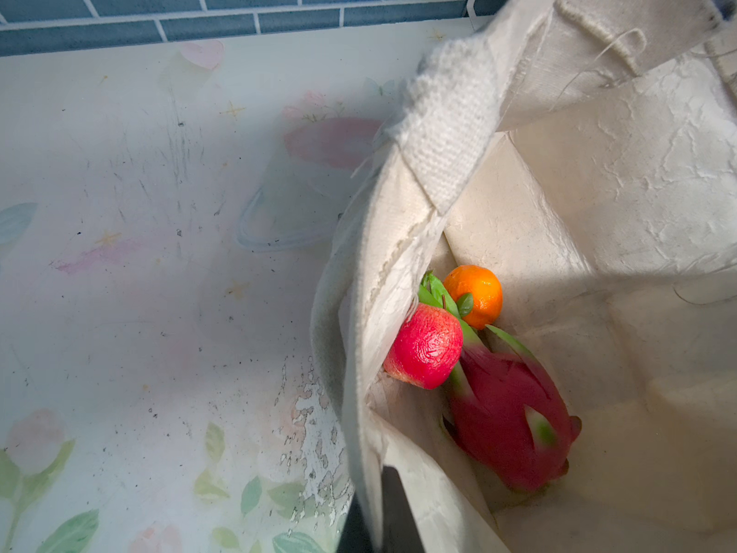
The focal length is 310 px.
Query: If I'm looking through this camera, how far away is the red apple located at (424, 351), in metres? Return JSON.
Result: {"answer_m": 0.175}
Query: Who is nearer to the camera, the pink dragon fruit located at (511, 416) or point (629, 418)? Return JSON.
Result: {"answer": "pink dragon fruit located at (511, 416)"}
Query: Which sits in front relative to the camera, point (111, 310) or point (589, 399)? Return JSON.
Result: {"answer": "point (589, 399)"}
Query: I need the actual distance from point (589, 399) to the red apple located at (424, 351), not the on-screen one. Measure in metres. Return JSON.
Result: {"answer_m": 0.176}
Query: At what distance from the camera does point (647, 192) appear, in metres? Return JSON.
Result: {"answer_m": 0.195}
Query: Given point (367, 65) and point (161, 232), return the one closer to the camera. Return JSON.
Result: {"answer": "point (161, 232)"}
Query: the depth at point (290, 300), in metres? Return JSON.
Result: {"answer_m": 0.321}
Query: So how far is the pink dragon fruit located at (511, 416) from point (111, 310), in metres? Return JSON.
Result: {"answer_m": 0.353}
